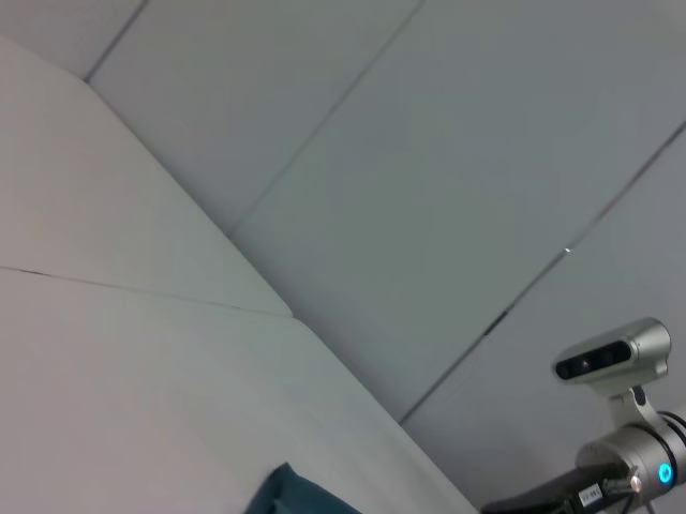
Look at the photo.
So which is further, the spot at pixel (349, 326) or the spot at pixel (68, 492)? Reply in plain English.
The spot at pixel (349, 326), by depth.

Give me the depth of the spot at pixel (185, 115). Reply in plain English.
Maybe 42.5 inches.

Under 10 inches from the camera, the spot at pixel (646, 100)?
no

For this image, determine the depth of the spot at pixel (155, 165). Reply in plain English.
It's roughly 40.3 inches from the lens.

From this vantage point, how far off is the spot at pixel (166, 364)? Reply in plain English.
I'd estimate 20.6 inches.

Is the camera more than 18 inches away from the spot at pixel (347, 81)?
yes

